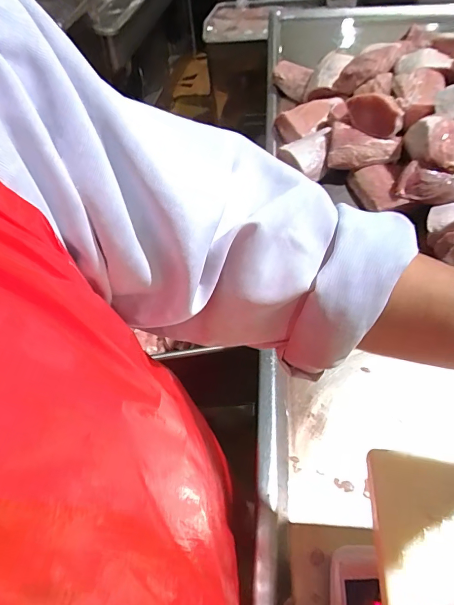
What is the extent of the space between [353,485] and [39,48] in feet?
1.819

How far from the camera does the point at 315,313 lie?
262 millimetres

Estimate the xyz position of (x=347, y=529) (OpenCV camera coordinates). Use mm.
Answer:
(148, 280, 488)

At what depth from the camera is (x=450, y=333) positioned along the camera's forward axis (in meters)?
0.251

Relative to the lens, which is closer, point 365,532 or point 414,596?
point 414,596

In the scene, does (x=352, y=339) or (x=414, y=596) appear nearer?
(x=352, y=339)

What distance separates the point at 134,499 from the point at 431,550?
257 mm

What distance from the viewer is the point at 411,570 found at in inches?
12.26

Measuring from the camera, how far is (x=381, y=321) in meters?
0.268

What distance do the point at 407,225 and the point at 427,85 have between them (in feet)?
2.760

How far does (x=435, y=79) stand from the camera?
88.9cm

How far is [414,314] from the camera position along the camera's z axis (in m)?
0.256

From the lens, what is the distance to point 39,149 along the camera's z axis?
0.182m

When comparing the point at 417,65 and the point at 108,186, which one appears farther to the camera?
the point at 417,65

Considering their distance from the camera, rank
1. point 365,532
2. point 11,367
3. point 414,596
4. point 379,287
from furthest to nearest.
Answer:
point 365,532, point 414,596, point 379,287, point 11,367

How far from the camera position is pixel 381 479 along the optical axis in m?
0.354

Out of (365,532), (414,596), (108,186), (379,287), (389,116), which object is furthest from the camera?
(389,116)

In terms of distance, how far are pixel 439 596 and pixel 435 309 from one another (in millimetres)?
227

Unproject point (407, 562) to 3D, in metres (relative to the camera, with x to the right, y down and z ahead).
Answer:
(0.143, 0.206, 0.314)

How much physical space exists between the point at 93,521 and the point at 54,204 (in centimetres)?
15.3

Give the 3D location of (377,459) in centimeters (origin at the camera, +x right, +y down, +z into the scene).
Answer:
(13.8, 14.5, 36.5)

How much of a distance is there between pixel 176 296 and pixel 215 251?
3.9cm

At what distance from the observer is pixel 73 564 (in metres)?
0.174
